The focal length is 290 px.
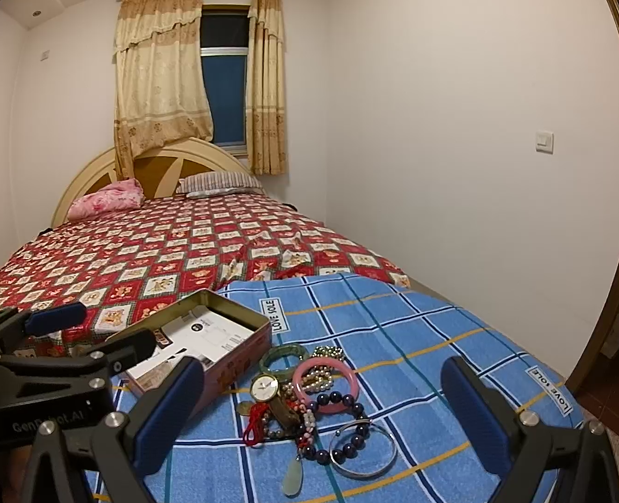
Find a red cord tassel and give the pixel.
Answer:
(255, 420)

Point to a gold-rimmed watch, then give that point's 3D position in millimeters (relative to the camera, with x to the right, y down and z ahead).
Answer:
(264, 388), at (-51, 150, 284)

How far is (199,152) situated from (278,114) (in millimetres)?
745

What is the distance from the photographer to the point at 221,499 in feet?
0.547

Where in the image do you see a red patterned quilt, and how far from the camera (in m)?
(167, 249), 0.845 m

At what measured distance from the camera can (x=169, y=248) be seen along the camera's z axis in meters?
0.858

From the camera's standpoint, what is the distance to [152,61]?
5.526 feet

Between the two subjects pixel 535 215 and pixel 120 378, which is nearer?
pixel 120 378

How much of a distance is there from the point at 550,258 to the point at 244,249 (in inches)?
47.02

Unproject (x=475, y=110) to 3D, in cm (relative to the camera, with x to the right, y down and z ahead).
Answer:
(81.4, -73.1, 111.4)

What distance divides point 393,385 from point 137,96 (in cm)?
251.7

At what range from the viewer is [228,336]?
1.312ft

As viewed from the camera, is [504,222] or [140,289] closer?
[140,289]

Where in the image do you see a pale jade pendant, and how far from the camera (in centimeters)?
(293, 478), 19.6 centimeters

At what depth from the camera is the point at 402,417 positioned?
26.0 centimetres

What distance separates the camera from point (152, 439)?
61 millimetres

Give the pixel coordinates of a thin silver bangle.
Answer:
[366, 455]

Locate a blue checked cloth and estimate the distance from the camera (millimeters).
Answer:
(422, 332), 400 millimeters

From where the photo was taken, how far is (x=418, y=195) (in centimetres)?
160.7

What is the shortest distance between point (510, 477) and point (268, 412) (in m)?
0.272

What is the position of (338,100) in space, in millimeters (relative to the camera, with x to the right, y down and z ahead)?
(242, -1357, 2267)

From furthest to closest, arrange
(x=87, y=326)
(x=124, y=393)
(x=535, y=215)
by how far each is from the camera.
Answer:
(x=535, y=215), (x=87, y=326), (x=124, y=393)

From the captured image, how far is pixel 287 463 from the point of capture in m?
0.213
